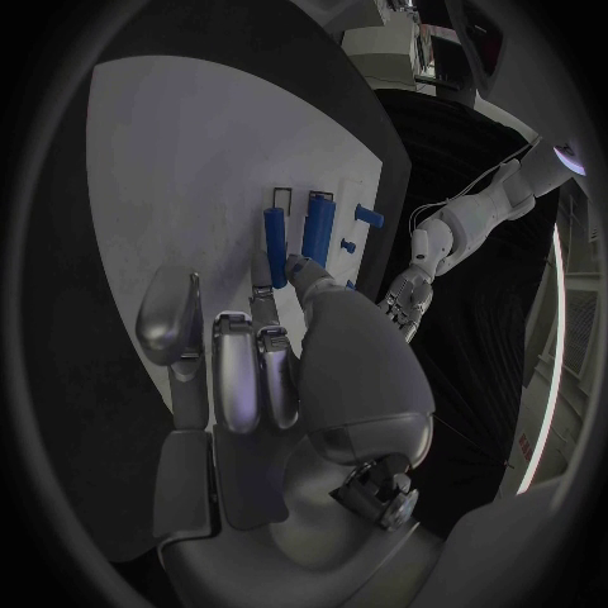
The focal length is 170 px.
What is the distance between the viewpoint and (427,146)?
824 millimetres

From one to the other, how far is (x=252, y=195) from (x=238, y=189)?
0.042 ft

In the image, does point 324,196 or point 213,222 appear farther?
point 324,196

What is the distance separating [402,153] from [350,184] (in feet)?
1.136

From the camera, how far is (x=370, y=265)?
441 millimetres

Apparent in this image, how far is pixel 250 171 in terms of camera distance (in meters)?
0.108

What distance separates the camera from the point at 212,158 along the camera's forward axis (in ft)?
0.277

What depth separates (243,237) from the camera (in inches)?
4.96

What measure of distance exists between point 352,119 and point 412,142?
1281 mm

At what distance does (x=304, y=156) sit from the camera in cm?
13.7

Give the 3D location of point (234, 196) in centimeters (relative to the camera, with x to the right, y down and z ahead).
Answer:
(-4.5, -6.0, 10.7)

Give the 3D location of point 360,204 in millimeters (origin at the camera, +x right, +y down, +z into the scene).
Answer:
(97, -125, 244)

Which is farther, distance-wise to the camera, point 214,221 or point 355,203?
point 355,203

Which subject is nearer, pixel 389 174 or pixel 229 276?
pixel 229 276

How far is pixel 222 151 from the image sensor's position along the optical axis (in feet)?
0.285

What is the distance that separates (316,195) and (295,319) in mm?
128

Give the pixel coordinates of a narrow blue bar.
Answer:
(274, 247)

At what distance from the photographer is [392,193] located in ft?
1.288
